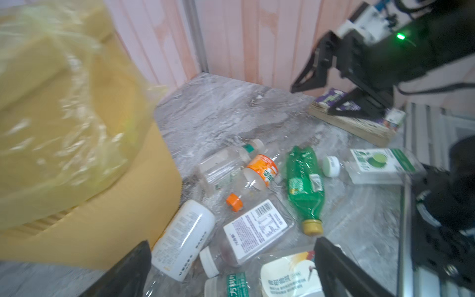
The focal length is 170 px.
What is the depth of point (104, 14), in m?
0.152
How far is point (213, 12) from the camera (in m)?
0.581
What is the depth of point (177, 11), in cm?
57.1
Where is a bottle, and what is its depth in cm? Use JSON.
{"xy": [220, 167], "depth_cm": 32.5}
